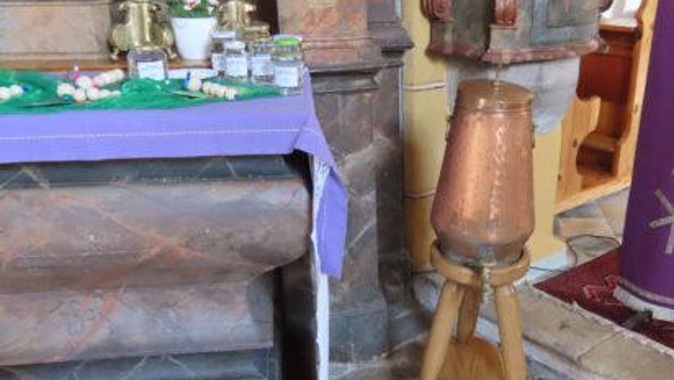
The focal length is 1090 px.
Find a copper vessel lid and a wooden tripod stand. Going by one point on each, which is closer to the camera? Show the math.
Copper vessel lid: pixel (493, 95), depth: about 284.7 cm
Wooden tripod stand: pixel (471, 356), depth: about 337.0 cm
Comparison: 284.7 < 337.0
Answer: copper vessel lid
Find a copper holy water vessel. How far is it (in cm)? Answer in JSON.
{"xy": [486, 176], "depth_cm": 287.5}
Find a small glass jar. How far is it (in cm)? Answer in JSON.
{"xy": [288, 64], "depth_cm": 270.5}
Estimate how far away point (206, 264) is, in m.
2.571
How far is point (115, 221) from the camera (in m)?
2.458
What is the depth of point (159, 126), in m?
2.435
